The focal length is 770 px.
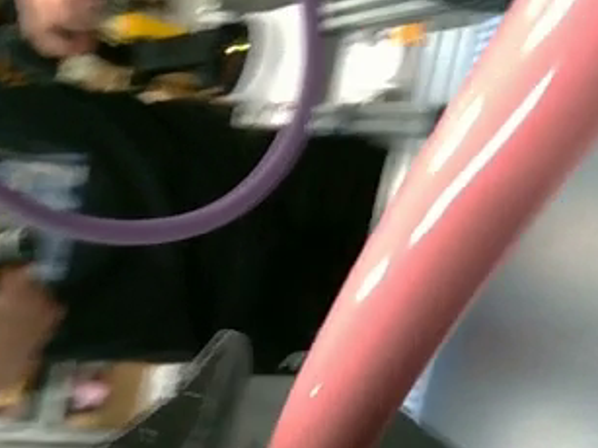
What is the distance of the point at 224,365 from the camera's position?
118 millimetres

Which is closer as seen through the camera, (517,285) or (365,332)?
(365,332)

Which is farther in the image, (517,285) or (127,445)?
(517,285)

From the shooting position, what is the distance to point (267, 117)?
0.935 m

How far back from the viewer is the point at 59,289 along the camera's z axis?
39.79 inches

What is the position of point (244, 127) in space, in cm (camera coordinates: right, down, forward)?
(-7.6, -13.5, 107.8)

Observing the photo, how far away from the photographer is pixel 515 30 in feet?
0.211

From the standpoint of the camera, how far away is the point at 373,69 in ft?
2.639

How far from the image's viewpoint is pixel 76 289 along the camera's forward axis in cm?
101.5

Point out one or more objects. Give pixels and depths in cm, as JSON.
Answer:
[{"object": "pink bar", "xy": [556, 98], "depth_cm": 6.2}]

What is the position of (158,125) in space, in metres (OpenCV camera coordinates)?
(-0.194, -0.136, 1.063)

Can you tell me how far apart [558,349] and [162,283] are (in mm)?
619

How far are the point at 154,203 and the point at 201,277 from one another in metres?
0.120

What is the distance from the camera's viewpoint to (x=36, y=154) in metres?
1.030

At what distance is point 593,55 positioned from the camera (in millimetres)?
61

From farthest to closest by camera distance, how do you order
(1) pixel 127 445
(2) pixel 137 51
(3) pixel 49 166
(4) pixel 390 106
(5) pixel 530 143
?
(3) pixel 49 166, (2) pixel 137 51, (4) pixel 390 106, (1) pixel 127 445, (5) pixel 530 143

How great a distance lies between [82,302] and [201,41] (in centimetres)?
38.5

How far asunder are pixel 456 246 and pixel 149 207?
3.224 feet
